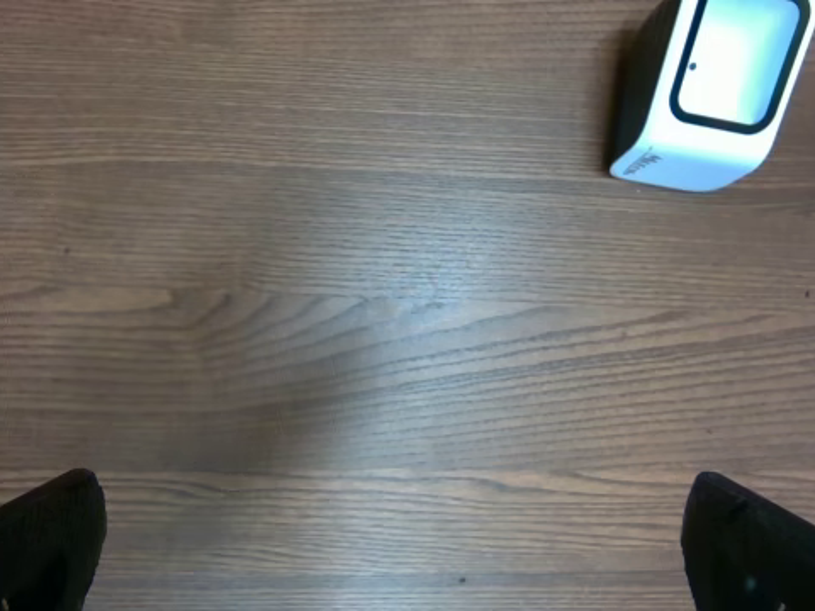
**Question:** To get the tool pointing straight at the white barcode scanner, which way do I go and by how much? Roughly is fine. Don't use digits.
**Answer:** right: twenty centimetres and up: seven centimetres

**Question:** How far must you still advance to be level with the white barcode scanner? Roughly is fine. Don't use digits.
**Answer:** thirty centimetres

